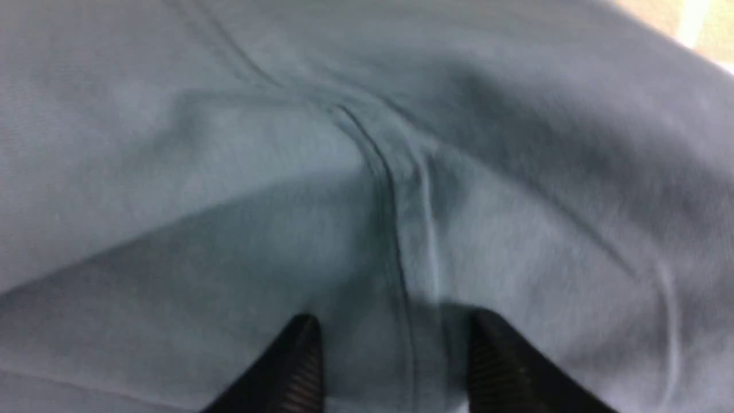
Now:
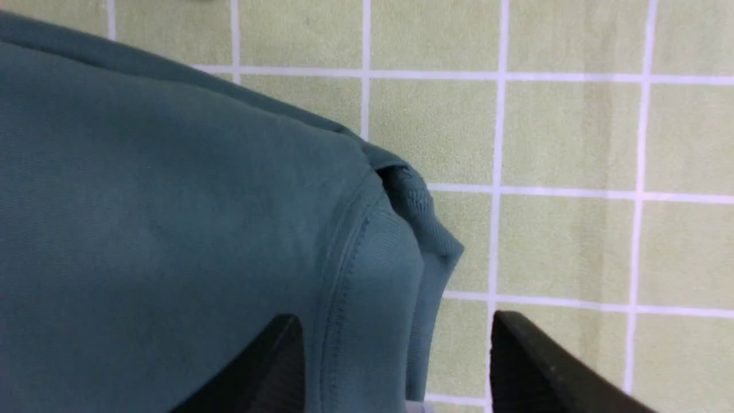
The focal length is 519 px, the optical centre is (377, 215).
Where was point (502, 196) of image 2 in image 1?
out of view
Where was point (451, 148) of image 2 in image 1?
out of view
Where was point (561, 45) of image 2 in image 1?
out of view
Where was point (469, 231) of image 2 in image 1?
out of view
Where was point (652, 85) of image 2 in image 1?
out of view
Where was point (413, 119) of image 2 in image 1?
out of view
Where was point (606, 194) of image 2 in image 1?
out of view
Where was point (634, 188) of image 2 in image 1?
out of view
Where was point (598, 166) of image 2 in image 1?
out of view
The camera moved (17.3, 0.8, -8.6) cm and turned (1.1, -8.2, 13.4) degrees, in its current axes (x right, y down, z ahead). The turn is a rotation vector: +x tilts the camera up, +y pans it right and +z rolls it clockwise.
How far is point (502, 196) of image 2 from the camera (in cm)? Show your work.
In image 1: out of view, so can't triangulate
Depth by eye ≈ 18.2 cm
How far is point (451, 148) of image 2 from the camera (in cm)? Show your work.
In image 1: out of view, so can't triangulate
Depth by eye ≈ 18.3 cm
